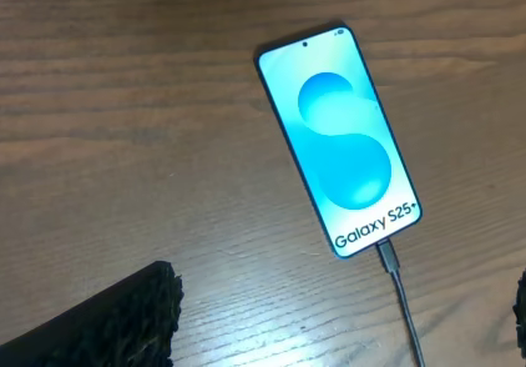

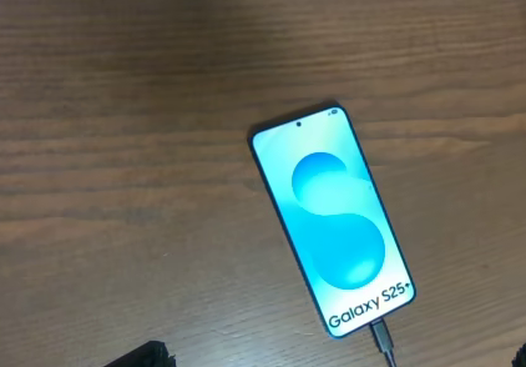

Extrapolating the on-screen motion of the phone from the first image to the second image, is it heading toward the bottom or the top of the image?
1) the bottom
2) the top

1

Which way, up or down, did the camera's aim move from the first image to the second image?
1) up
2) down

1

